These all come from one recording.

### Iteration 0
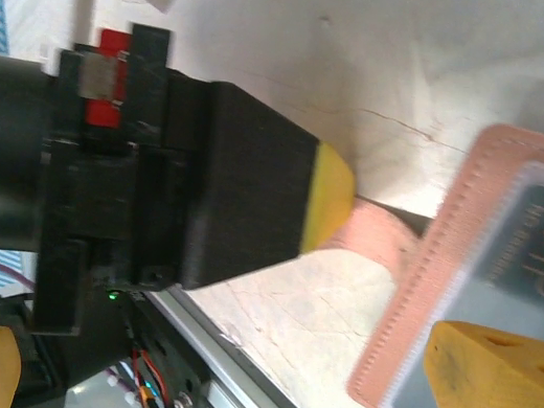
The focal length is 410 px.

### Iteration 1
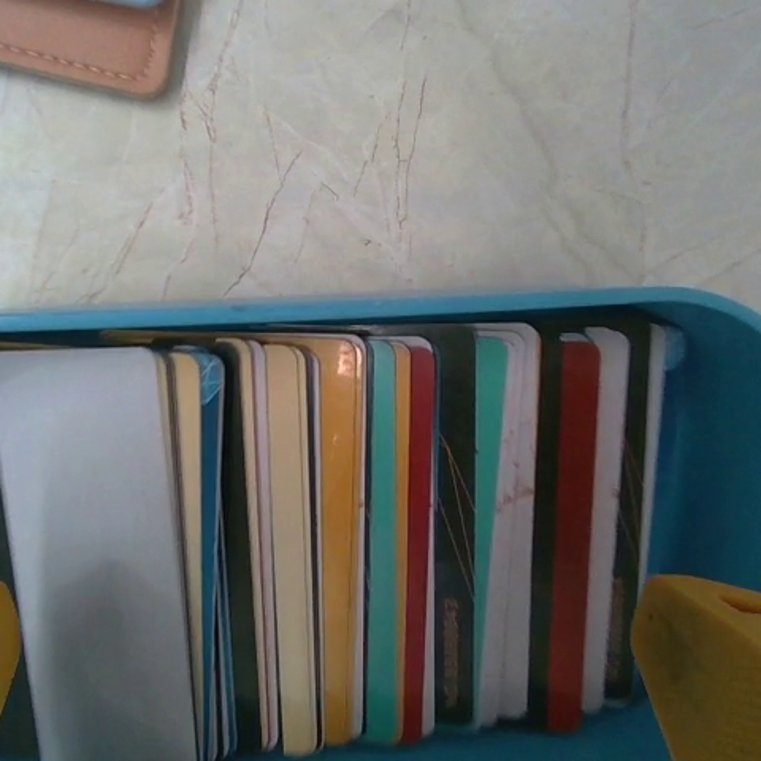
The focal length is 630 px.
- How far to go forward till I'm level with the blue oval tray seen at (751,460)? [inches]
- Looks like 1.5 inches.
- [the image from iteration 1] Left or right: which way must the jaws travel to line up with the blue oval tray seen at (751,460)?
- Right, I think.
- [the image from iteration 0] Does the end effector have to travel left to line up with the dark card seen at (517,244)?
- no
